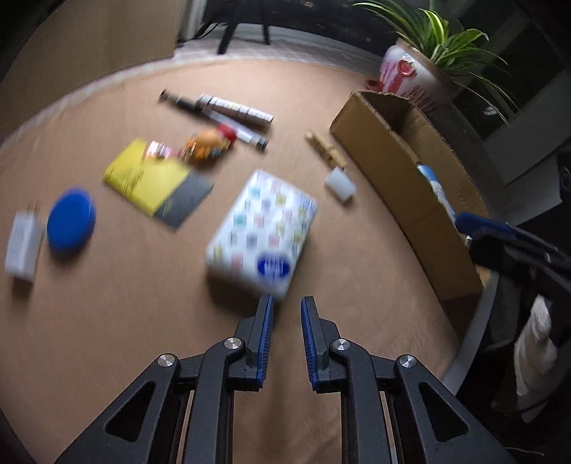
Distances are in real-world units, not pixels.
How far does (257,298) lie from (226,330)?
0.031m

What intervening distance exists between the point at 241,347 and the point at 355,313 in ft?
0.391

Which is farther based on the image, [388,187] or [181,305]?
[388,187]

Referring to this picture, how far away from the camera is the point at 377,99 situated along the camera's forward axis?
8.80 inches

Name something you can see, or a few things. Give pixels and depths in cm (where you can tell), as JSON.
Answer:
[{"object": "yellow card", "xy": [150, 177], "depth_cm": 14.7}, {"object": "blue lid", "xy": [71, 218]}, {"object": "white charger", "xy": [23, 236]}, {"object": "wooden clip", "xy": [327, 150], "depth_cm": 21.1}, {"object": "white cap", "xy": [341, 185], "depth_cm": 19.8}, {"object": "white tissue pack", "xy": [263, 230], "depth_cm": 13.5}]

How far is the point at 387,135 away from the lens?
0.181 m

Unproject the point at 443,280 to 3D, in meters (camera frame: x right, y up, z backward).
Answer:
(0.172, -0.041, -0.194)

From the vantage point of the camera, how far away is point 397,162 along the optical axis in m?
0.187

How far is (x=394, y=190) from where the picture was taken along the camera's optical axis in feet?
0.677

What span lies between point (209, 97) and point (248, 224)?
153 millimetres

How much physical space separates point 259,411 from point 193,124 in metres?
0.252

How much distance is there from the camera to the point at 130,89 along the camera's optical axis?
17.0 cm

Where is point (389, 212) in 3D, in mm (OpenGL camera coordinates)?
(115, 35, -226)

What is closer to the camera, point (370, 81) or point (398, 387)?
point (398, 387)

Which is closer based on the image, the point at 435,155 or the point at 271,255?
the point at 271,255

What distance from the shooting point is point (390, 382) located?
0.200 feet

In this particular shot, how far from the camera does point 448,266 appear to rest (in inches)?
7.22

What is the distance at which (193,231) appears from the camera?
5.82 inches
